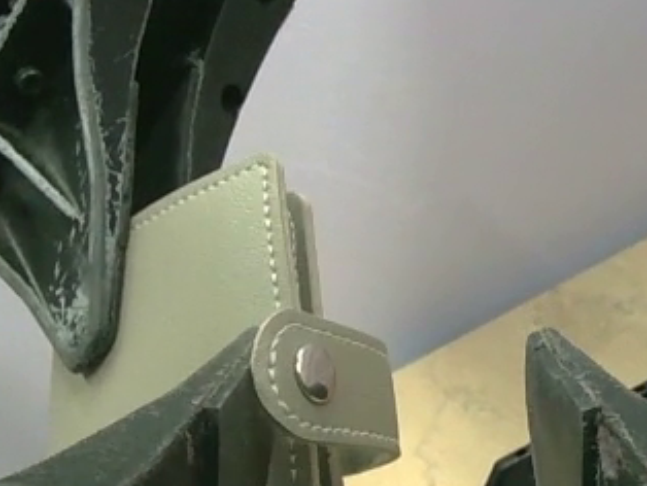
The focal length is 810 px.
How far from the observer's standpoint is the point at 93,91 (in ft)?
0.646

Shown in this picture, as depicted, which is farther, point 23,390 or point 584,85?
point 584,85

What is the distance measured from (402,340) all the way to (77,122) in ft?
1.997

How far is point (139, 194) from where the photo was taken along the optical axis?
0.700 feet

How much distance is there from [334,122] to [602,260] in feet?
1.114

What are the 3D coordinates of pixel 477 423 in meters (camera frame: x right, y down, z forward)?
(0.125, 0.146, 0.646)

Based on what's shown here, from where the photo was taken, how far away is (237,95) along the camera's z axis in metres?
0.232

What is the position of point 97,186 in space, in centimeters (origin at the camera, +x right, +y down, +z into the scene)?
(-5.1, -1.3, 19.2)

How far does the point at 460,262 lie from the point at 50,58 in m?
0.607

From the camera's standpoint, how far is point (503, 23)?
721 mm

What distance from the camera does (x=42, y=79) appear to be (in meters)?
0.214

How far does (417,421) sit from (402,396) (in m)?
0.042

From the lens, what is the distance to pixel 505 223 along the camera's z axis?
78.6 cm

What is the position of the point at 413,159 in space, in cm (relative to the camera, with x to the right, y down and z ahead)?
(8.2, -7.6, 73.3)

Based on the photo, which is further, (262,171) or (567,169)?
(567,169)

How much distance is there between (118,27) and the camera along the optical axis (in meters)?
0.201

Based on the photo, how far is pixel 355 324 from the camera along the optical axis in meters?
0.763

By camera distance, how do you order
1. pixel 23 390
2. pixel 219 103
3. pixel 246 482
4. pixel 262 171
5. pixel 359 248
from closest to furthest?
1. pixel 246 482
2. pixel 262 171
3. pixel 219 103
4. pixel 23 390
5. pixel 359 248

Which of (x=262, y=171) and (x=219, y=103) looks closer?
(x=262, y=171)

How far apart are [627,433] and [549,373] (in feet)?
0.106

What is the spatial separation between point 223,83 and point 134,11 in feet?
0.106

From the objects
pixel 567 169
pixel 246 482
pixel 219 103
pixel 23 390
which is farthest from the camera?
pixel 567 169

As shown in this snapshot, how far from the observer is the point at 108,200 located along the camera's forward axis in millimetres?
192
